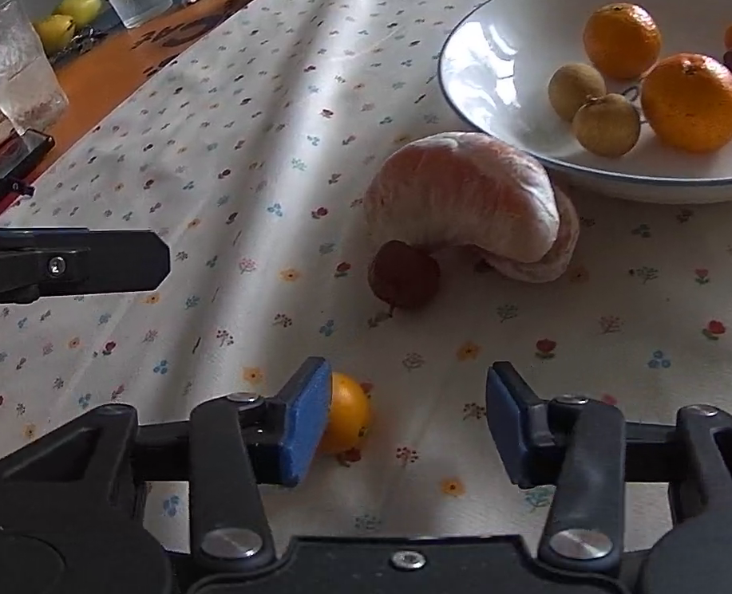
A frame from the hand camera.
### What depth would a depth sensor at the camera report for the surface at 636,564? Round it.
6 centimeters

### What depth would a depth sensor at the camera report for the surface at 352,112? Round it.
33 centimeters

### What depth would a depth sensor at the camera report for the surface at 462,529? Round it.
16 centimeters

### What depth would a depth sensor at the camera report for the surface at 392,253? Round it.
21 centimeters

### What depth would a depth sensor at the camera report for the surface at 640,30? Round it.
24 centimeters

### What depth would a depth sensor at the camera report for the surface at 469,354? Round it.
20 centimeters

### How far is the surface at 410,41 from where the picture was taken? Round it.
37 centimeters

